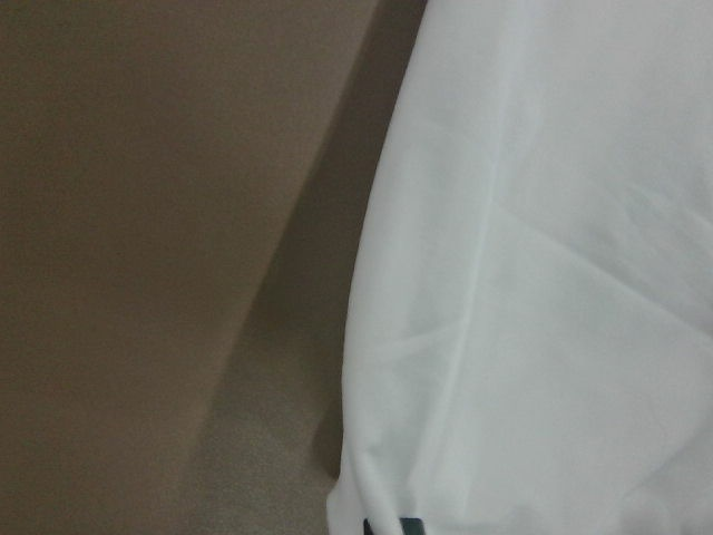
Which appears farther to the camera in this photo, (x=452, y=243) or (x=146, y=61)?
(x=452, y=243)

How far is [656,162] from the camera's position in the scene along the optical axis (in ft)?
0.671

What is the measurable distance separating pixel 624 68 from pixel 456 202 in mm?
89

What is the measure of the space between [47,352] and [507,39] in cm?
17.6

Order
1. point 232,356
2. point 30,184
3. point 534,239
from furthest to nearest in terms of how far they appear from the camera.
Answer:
point 534,239, point 232,356, point 30,184

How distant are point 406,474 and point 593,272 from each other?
0.109 meters

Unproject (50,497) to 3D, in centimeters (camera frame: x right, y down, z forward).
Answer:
(-9.4, 6.9, 15.7)

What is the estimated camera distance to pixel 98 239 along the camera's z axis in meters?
0.151

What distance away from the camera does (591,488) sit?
219 mm

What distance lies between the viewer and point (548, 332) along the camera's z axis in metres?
0.201

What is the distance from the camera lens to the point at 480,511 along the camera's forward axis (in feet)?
0.649

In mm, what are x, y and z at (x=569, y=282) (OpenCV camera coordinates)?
(82, 5, 201)

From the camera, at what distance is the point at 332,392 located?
0.179 meters

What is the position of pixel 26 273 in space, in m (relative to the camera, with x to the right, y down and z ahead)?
(-0.094, 0.001, 0.147)

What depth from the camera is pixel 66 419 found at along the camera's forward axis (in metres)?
0.156

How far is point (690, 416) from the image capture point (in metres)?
0.232

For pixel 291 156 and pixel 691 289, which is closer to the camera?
pixel 291 156

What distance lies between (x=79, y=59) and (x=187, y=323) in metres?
0.081

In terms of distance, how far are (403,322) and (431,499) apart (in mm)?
72

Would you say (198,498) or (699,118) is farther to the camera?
(699,118)

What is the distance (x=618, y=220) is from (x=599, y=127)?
0.121 feet

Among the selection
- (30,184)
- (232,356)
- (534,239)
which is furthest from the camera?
(534,239)

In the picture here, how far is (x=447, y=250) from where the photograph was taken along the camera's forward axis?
170mm
